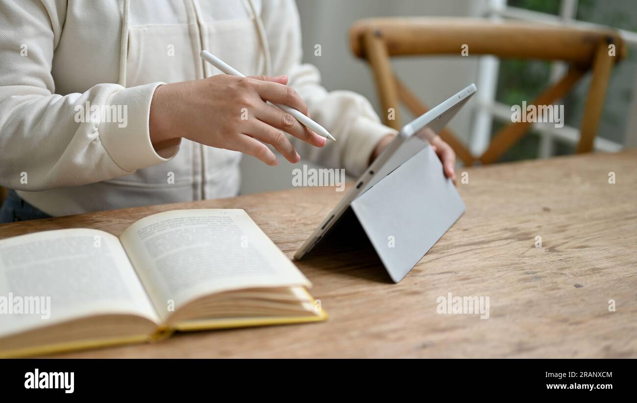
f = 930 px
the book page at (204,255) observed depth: 73.0 cm
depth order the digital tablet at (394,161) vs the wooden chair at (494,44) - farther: the wooden chair
